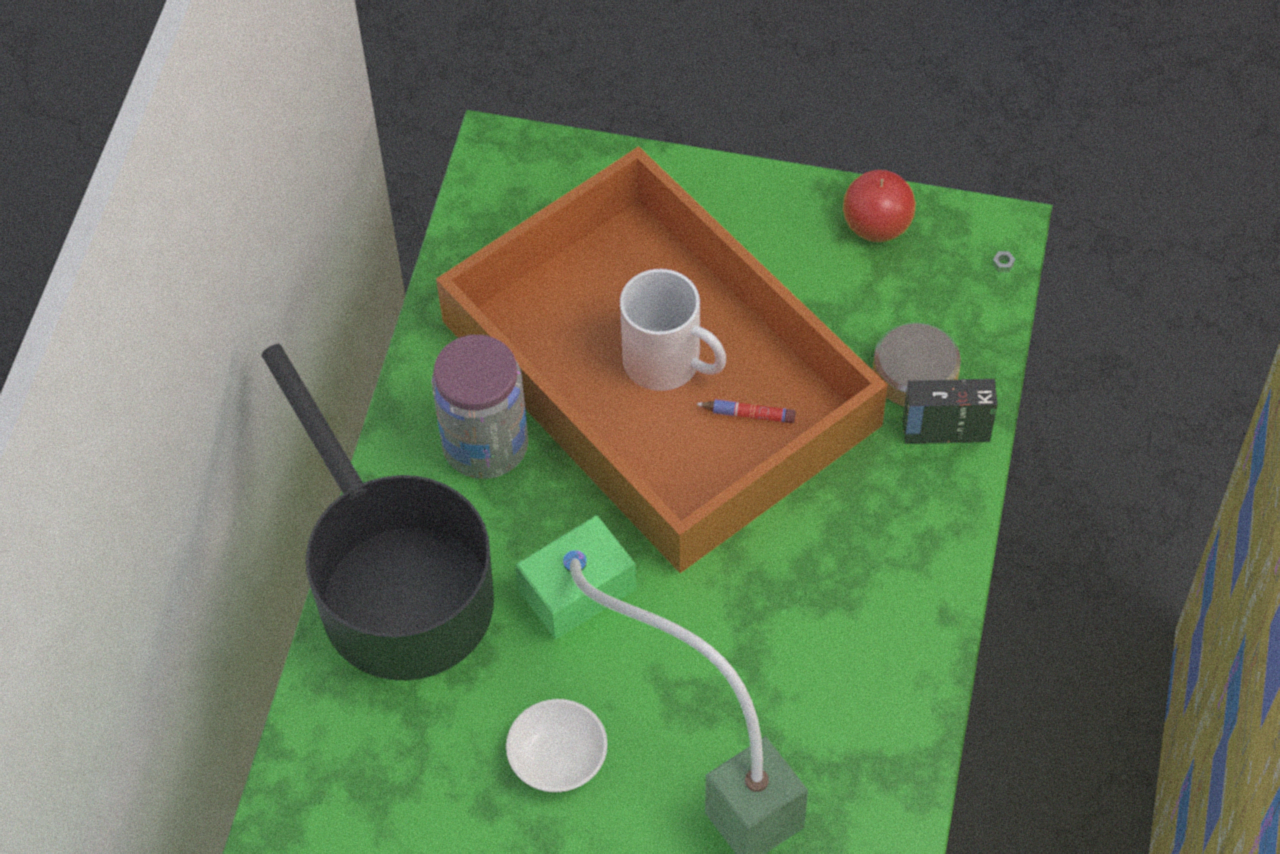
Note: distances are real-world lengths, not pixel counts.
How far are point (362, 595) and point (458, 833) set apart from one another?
261 mm

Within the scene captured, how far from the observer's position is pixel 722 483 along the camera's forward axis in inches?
94.87

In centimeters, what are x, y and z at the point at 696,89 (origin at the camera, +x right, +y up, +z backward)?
(8.7, 52.0, -380.5)

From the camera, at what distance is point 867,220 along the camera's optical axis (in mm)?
2516

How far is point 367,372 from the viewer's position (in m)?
2.90

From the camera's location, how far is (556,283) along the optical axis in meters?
2.54

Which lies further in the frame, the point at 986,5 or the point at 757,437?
the point at 986,5

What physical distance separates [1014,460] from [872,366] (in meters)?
1.01

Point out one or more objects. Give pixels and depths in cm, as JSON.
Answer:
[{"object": "mug", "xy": [664, 331], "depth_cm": 250.0}, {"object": "can", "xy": [914, 357], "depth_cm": 244.5}]

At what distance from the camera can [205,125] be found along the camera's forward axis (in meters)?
2.17

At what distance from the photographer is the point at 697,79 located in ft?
12.52

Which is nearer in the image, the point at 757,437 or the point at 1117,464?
the point at 757,437

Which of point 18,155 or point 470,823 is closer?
point 470,823

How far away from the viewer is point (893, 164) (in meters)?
3.72

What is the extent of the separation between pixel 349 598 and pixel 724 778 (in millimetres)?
426

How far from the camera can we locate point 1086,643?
3.29 meters

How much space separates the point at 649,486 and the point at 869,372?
0.790 feet

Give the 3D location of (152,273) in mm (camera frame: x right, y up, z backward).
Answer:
(-415, 131, -2100)
